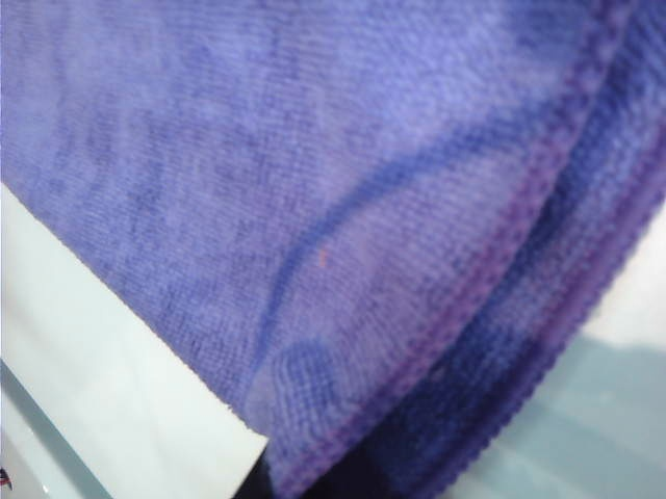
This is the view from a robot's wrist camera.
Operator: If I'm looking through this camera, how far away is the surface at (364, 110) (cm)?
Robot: 9.0
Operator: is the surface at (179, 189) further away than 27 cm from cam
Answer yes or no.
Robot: no
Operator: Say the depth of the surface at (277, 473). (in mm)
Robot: 81
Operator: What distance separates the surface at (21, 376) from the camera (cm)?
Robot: 28.7
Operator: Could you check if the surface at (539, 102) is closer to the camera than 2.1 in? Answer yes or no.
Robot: no
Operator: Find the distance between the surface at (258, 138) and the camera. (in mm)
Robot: 112
